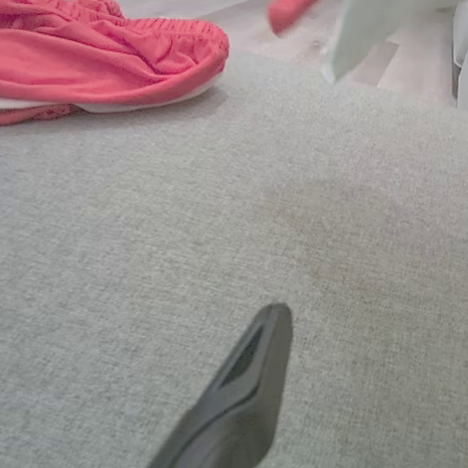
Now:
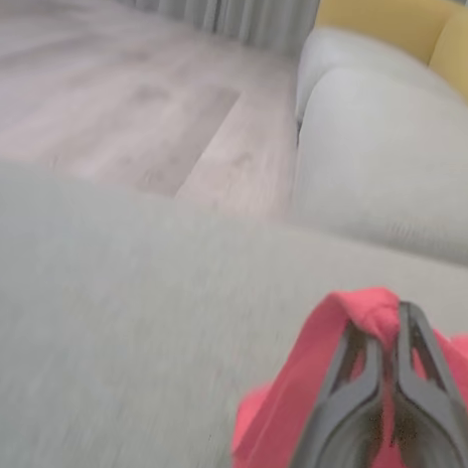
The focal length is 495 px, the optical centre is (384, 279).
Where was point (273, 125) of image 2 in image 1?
[430, 74]
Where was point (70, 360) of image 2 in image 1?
[386, 155]
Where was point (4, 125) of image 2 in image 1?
hidden
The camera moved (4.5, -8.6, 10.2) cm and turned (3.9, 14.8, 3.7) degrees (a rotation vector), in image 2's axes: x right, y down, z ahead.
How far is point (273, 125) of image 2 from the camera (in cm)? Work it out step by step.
Same point in image 1: (430, 74)
Lens distortion: small
Without the rotation = (430, 74) rotated by (-3.9, -14.8, -3.7) degrees = (290, 112)
Disparity in x = 290 - 273 = 17 px
Pixels from centre = 290 - 384 = -94 px
Depth = (focal length * move right - pixels from centre * move ahead) / disparity = (495 * 4.5 - (-94) * 10.2) / 17 = (2227.5 - (-958.8)) / 17 = 3186.3 / 17 = 187.4 cm
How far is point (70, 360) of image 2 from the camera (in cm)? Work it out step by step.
Same point in image 1: (386, 155)
Lens distortion: too large to triangulate
Depth: about 19.7 cm
